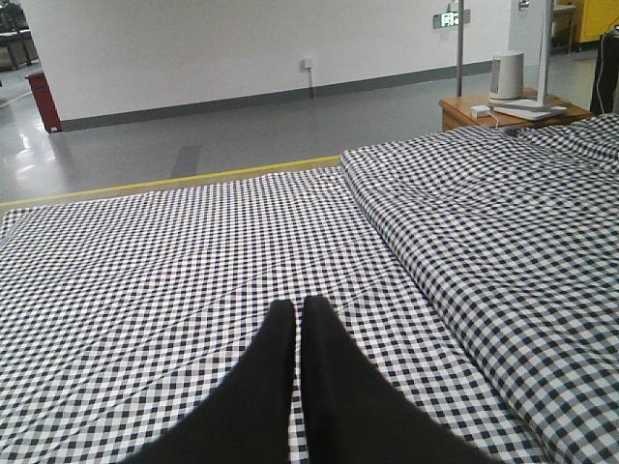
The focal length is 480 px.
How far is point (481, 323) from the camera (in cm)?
69.5
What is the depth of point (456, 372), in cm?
69.6
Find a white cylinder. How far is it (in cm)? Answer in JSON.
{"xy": [508, 63], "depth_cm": 186.4}
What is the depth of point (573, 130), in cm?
141.6
